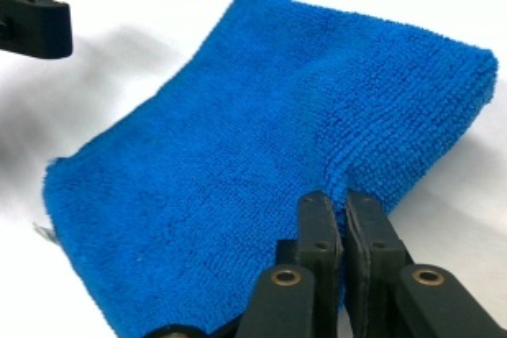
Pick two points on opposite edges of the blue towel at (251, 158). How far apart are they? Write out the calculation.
Real span ~ 14.8 cm
Endpoints: (95, 298), (403, 25)
Span in pixels = sqrt((403 - 95)**2 + (298 - 25)**2) = 412 px
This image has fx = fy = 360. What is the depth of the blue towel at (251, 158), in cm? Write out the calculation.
Distance = focal length * real span / span in pixels = 360 * 14.8 / 412 = 12.9 cm
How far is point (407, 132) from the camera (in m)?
0.103
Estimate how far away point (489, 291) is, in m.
0.112
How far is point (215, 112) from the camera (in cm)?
16.7
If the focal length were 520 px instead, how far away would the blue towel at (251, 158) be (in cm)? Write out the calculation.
Distance = focal length * real span / span in pixels = 520 * 14.8 / 412 = 18.7 cm
